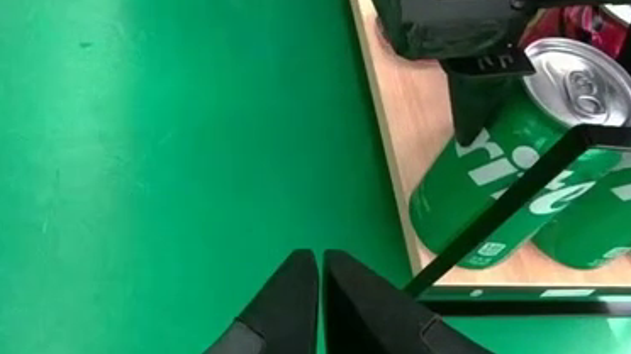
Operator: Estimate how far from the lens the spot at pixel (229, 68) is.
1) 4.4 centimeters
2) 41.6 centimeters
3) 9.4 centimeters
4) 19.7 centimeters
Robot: 2
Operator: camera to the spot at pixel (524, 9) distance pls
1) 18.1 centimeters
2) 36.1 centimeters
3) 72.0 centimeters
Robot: 1
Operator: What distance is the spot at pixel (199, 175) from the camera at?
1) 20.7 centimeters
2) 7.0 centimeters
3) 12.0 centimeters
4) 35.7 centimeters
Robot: 4
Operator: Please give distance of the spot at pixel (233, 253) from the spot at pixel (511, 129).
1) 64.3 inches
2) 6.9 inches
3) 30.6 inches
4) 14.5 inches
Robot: 2
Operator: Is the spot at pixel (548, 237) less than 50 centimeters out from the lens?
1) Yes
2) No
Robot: 1
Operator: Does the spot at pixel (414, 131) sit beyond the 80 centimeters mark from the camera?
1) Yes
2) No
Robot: 2
